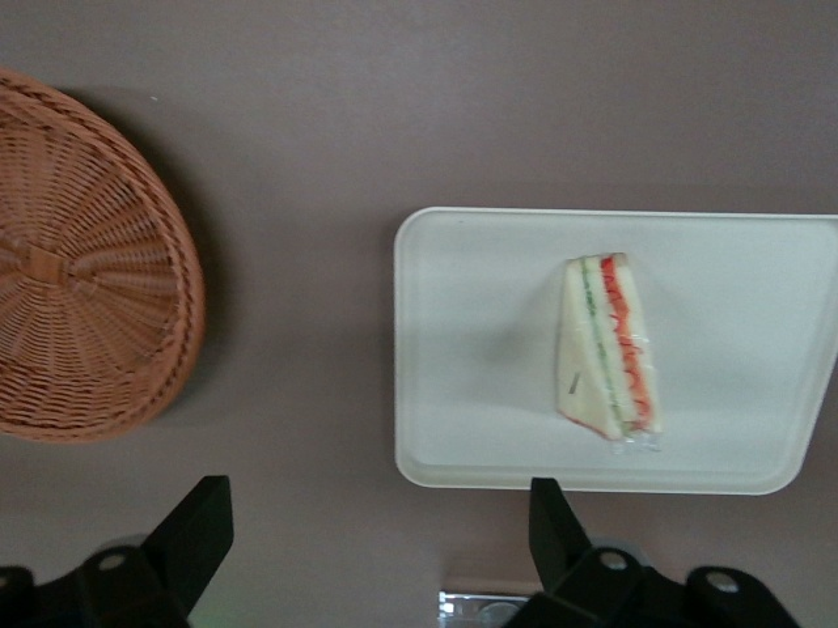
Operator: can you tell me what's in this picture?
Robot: a wrapped sandwich sits on a white tray next to a round woven basket on a grey surface, with black gripper parts along the bottom edge.
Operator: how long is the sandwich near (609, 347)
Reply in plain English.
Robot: around 5.9 in
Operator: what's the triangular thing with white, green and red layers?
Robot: a wrapped sandwich
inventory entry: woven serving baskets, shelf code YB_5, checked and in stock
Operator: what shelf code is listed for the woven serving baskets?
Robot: the shelf code listed is YB_5.
